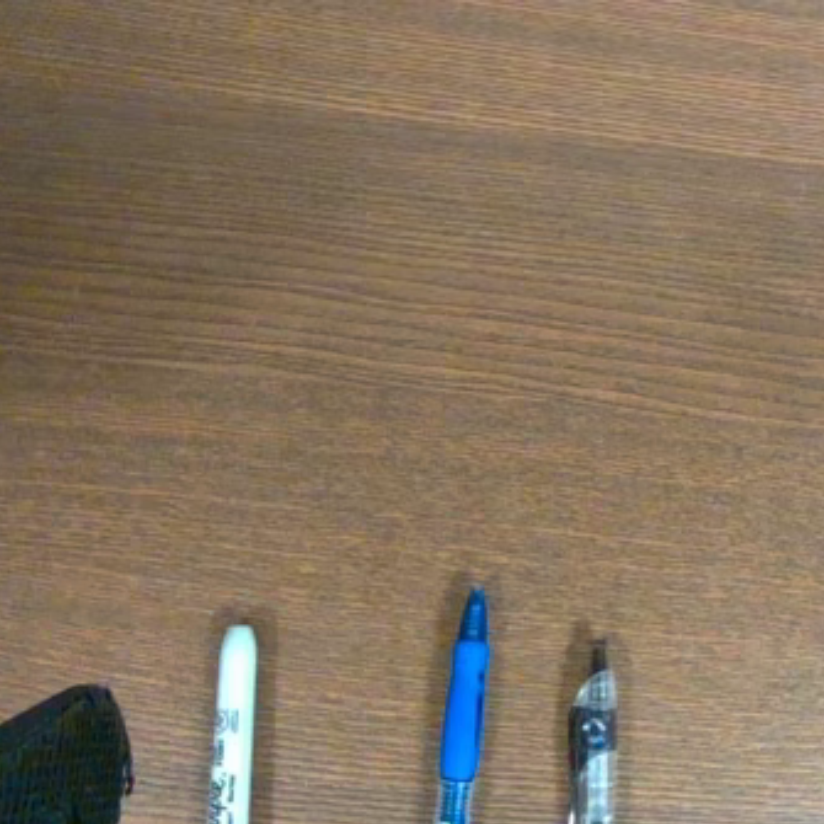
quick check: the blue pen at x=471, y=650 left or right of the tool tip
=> Left
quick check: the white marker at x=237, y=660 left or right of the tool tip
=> Left
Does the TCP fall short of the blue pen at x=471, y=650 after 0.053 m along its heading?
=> Yes
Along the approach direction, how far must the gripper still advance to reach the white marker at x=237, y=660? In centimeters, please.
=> Around 11.9 cm
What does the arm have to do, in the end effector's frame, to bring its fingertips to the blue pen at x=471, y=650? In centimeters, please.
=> 1.6 cm to the left, then 9.3 cm down, then 12.2 cm forward
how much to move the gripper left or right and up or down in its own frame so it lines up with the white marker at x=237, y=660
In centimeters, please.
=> 8.8 cm to the left, then 9.5 cm down
